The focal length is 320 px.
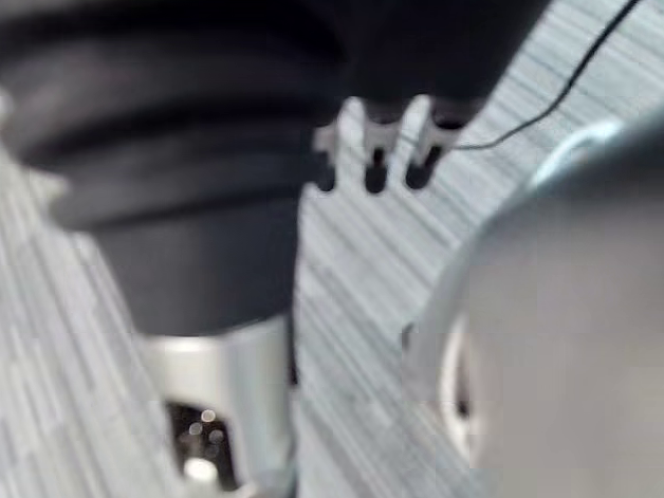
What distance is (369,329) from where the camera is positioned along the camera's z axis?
618 mm

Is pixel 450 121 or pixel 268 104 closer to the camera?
pixel 268 104

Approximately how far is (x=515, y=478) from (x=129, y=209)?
0.122m

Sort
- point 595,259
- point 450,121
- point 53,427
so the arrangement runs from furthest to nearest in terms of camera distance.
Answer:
point 53,427
point 450,121
point 595,259

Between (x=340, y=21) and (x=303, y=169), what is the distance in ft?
0.093

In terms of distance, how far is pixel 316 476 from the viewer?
21.91 inches

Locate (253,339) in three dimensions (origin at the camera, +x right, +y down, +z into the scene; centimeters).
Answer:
(-1.9, 2.2, 7.7)

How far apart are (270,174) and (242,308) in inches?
1.22

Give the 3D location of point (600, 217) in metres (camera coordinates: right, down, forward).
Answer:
(0.069, -0.008, 0.083)

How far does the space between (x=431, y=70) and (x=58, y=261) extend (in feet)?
4.283

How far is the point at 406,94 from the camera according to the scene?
95 millimetres

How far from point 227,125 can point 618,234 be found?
0.307 ft

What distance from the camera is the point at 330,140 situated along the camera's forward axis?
12.8cm

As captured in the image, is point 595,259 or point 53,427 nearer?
point 595,259

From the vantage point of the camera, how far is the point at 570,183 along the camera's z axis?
0.303ft

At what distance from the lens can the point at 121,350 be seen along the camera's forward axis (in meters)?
0.805

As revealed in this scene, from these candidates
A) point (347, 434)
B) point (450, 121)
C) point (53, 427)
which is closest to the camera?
point (450, 121)

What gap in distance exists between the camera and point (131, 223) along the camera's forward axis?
6.1 centimetres

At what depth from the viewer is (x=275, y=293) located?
0.254 ft

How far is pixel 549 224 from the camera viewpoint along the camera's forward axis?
0.092m

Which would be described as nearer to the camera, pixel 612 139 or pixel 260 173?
pixel 260 173

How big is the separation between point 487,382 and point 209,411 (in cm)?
8.4

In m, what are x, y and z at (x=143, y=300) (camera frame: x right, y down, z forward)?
(-0.042, 0.012, 0.070)
